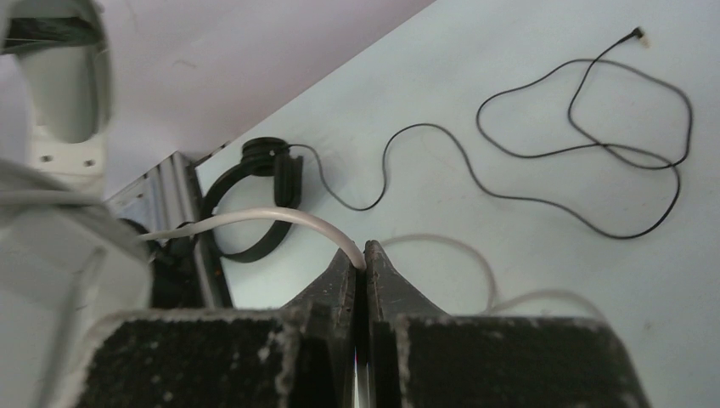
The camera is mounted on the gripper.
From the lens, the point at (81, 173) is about 23.4 cm away.
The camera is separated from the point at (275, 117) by 61.6 cm.
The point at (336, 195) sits 47.1 cm from the camera.
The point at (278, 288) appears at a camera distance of 42.7 cm.
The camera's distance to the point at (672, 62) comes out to 39.2 cm.
